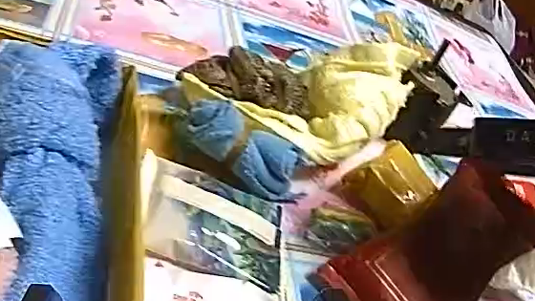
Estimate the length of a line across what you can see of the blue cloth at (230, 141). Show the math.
Real size ≈ 7.5 cm
Endpoints: (184, 110), (291, 181)
Size in pixels = √((291 - 184)² + (181 - 110)²) = 128 px
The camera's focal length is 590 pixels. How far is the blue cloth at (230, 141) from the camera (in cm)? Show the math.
Depth = focal length · real size / size in pixels = 590 · 7.5 / 128 = 34.6 cm
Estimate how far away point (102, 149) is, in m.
0.29
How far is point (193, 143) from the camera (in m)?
0.34
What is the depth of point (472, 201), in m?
0.34
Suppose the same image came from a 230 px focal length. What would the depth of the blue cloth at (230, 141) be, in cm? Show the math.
Depth = focal length · real size / size in pixels = 230 · 7.5 / 128 = 13.5 cm
